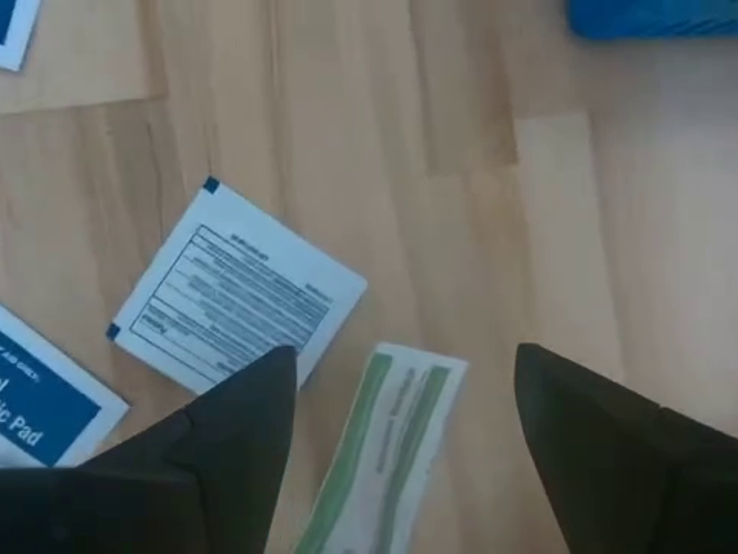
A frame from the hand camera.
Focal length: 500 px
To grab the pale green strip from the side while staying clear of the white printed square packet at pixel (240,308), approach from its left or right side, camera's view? right
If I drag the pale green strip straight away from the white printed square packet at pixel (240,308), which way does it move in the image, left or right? right
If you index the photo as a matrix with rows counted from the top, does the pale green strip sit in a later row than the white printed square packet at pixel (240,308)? yes
